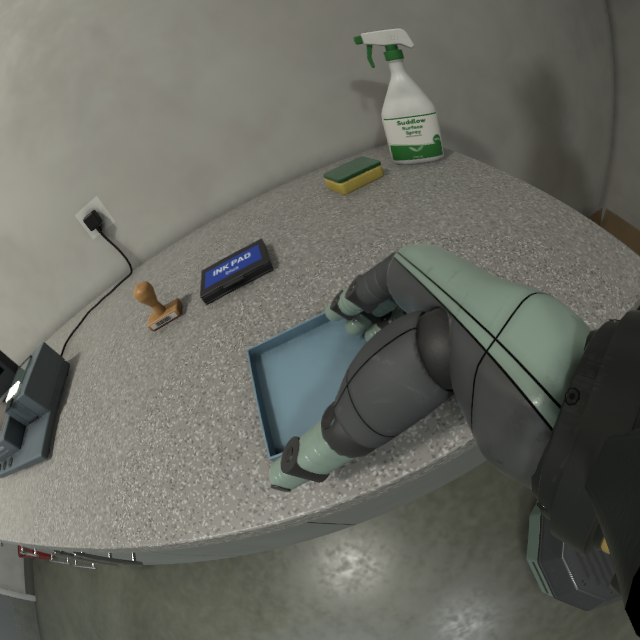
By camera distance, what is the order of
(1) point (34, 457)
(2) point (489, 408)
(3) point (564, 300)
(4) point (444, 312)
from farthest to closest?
1. (1) point (34, 457)
2. (3) point (564, 300)
3. (4) point (444, 312)
4. (2) point (489, 408)

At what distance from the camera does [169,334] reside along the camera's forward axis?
383mm

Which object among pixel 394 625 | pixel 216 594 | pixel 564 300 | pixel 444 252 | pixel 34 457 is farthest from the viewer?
pixel 216 594

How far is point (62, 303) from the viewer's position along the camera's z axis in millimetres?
593

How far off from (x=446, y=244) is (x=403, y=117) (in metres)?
0.284

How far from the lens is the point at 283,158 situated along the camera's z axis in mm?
574

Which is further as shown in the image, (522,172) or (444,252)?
(522,172)

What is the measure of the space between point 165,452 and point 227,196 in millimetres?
540

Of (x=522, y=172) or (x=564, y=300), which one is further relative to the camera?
(x=522, y=172)

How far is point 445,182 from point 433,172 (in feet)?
0.163

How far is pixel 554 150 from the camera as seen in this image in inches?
28.17

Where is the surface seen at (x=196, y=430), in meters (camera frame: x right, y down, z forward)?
(-0.125, 0.112, 0.262)

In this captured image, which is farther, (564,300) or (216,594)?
(216,594)

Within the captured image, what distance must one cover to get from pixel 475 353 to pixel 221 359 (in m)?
0.291

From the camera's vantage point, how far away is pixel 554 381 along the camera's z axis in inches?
1.93

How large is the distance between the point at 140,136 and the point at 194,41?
226mm

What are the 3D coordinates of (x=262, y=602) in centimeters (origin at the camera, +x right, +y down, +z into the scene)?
(-22.1, 108.6, 72.7)

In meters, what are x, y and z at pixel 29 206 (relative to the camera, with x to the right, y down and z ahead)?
(-0.687, -0.268, 0.403)

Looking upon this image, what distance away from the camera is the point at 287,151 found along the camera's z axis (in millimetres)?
565

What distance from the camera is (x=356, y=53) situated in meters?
0.439

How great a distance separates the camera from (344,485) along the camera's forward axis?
0.622ft

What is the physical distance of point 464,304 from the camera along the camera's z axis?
0.265 ft

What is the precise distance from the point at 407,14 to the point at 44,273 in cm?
110.2
